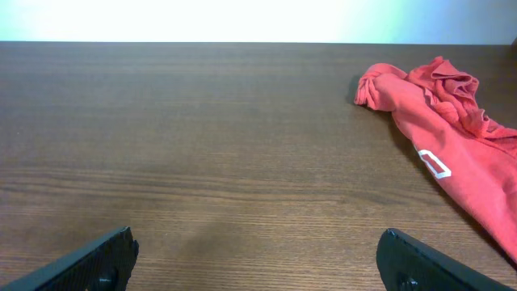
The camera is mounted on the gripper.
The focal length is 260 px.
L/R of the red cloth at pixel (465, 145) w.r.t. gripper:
Right
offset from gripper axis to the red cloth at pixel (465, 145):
Right 23 cm and down 5 cm
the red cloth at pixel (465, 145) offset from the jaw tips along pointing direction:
19 cm
